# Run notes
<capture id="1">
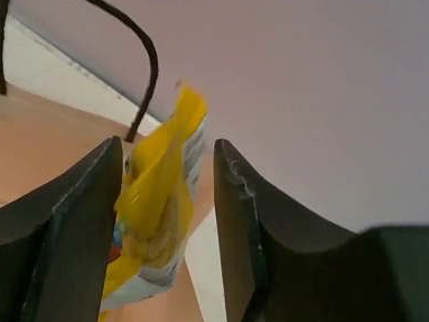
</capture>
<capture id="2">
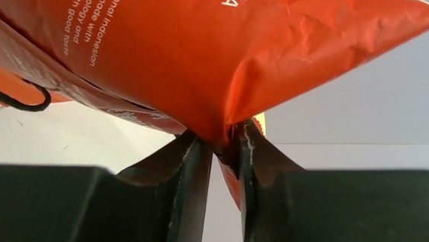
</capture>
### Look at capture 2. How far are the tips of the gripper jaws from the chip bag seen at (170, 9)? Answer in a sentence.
The Euclidean distance from the gripper fingertips to the chip bag seen at (170, 9) is 7.3 cm.

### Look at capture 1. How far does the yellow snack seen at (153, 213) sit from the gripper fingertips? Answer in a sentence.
The gap from the gripper tips to the yellow snack seen at (153, 213) is around 2.2 cm.

